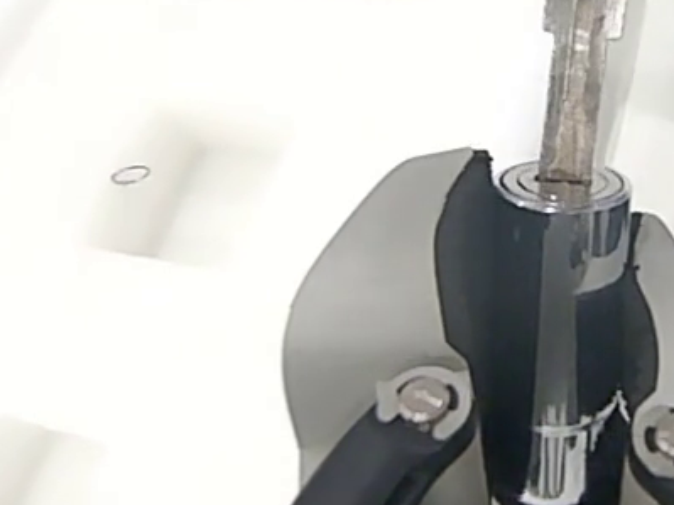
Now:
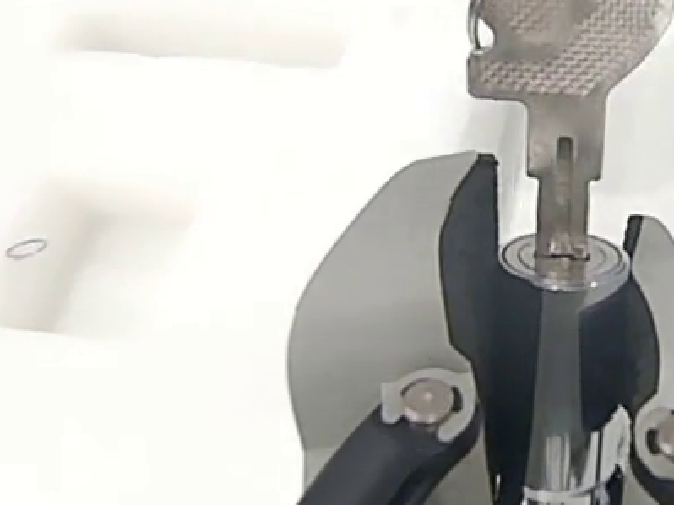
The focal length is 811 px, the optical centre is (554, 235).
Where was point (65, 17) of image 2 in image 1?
out of view
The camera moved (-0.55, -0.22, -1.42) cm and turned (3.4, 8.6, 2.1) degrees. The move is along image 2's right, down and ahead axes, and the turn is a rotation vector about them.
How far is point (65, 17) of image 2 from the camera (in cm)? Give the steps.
Match in image 1: out of view, so can't triangulate
Depth ≈ 26.7 cm
